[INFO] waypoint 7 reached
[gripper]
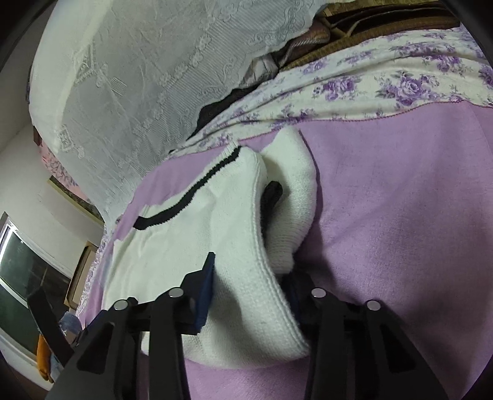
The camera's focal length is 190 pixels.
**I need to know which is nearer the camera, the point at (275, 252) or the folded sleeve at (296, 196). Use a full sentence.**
For the point at (275, 252) versus the folded sleeve at (296, 196), closer to the camera is the point at (275, 252).

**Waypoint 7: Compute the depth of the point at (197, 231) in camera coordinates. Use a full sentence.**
The distance between the lens and the point at (197, 231) is 176 millimetres.

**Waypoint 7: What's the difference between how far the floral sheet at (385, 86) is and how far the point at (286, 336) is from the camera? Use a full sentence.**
From the viewpoint, the floral sheet at (385, 86) is farther than the point at (286, 336) by approximately 60 millimetres.

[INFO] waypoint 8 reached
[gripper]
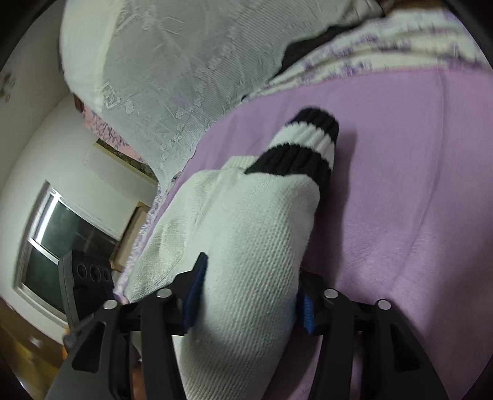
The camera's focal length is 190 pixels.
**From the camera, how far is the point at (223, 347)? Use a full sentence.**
The point at (223, 347) is at a depth of 71 millimetres.

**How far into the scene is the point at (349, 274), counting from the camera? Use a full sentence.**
From where the picture was taken, the point at (349, 274) is about 89 millimetres away.

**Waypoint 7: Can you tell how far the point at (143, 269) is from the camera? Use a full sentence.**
The estimated depth of the point at (143, 269) from the camera is 220 millimetres.

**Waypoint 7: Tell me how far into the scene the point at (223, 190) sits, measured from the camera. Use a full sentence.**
From the lens, the point at (223, 190) is about 194 millimetres away.

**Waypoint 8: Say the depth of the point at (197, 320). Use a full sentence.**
Measured from the camera, the point at (197, 320) is 79 millimetres away.

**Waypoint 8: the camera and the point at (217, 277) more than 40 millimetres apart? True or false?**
True

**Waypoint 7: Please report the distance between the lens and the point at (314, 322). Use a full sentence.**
The point at (314, 322) appears at a camera distance of 61 millimetres.

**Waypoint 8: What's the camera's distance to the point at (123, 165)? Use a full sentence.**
The camera sees the point at (123, 165) at a depth of 1417 millimetres.

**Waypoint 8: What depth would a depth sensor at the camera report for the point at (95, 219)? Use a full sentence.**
The depth of the point at (95, 219) is 1278 millimetres.

